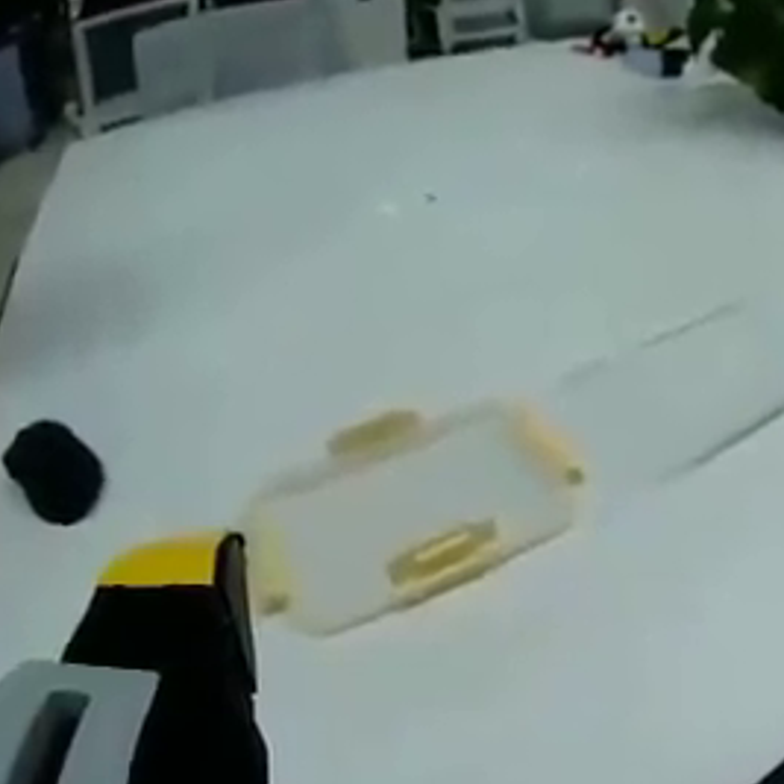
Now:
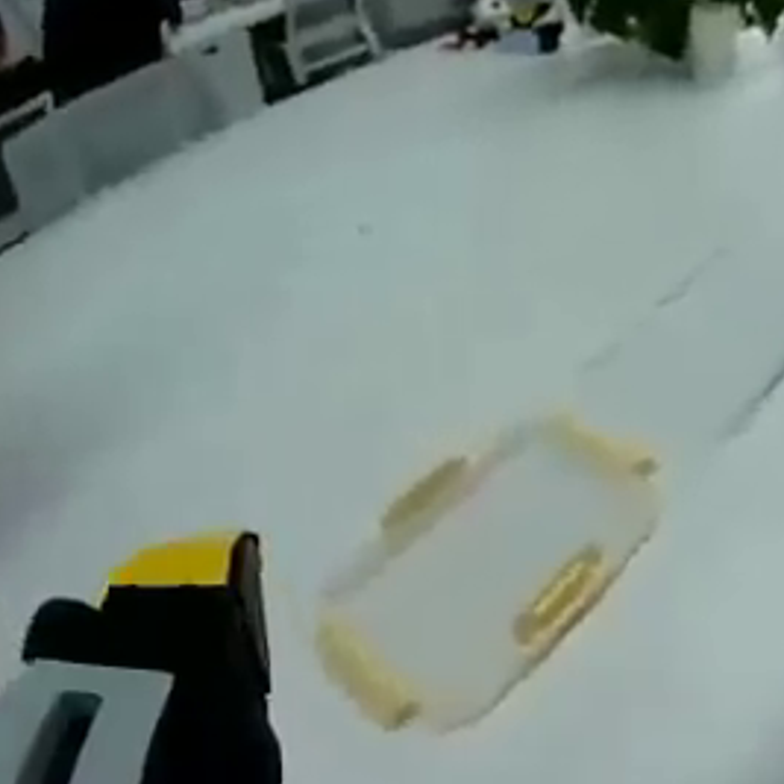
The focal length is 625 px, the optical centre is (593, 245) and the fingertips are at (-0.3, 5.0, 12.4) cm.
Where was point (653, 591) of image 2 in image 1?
[543, 582]
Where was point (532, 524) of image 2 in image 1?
[453, 488]
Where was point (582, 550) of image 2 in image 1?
[478, 523]
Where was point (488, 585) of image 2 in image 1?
[396, 527]
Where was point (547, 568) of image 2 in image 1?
[440, 527]
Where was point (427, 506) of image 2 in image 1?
[375, 446]
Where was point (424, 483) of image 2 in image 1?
[374, 423]
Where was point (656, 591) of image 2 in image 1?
[546, 583]
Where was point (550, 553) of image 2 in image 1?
[460, 519]
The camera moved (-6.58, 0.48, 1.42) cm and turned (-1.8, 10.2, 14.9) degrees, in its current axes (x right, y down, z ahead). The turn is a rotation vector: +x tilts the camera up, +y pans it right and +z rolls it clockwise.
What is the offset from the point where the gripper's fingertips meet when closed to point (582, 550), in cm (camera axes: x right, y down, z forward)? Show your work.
In image 1: (478, 523)
Lens distortion: large, but it mostly cancels out here
Corrected for the turn = (478, 523) rotated by (1.8, -10.2, -14.9) degrees = (438, 545)
Disparity in x = 438 - 582 = -144 px
Pixels from centre = 438 - 593 = -155 px
Depth = (focal length * move right - pixels from centre * move ahead) / disparity = (625 * (-6.58) - (-155) * 1.42) / (-144) = (-4112.5 - (-220.1)) / (-144) = -3892.4 / (-144) = 27.0 cm
Right of the camera: about -0.5 cm
Down from the camera: about 14.4 cm
From the fingertips = (right, down, depth) - fingertips = (-0.5, 14.4, 27.0) - (-0.3, 5.0, 12.4) = (-0.2, 9.4, 14.6) cm
Is that point where the fingertips would close? no
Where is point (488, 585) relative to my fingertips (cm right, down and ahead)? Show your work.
In image 1: (396, 527)
Lens distortion: large, but it mostly cancels out here
Corrected for the turn = (396, 527) rotated by (1.8, -10.2, -14.9) degrees = (354, 579)
Disparity in x = 354 - 488 = -134 px
Pixels from centre = 354 - 593 = -239 px
Depth = (focal length * move right - pixels from centre * move ahead) / disparity = (625 * (-6.58) - (-239) * 1.42) / (-134) = (-4112.5 - (-339.38)) / (-134) = -3773.12 / (-134) = 28.2 cm
Right of the camera: about -5.3 cm
Down from the camera: about 17.4 cm
From the fingertips = (right, down, depth) - fingertips = (-5.3, 17.4, 28.2) - (-0.3, 5.0, 12.4) = (-5.0, 12.4, 15.8) cm
Is that point where the fingertips would close? no
